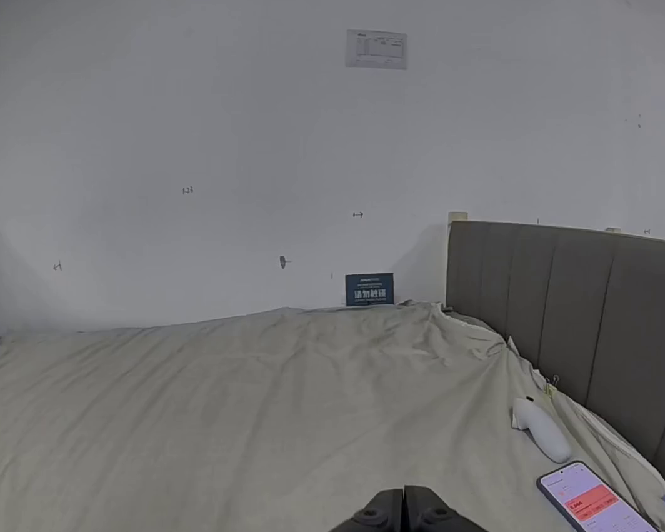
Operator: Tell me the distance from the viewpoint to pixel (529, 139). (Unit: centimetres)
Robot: ~123.7 centimetres.
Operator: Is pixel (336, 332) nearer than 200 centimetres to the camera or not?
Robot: Yes.
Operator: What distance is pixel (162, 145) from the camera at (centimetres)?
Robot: ~120.3 centimetres.
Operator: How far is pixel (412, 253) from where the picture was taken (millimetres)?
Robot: ~1286 millimetres.
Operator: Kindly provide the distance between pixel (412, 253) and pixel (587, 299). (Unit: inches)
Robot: ~33.3 inches.
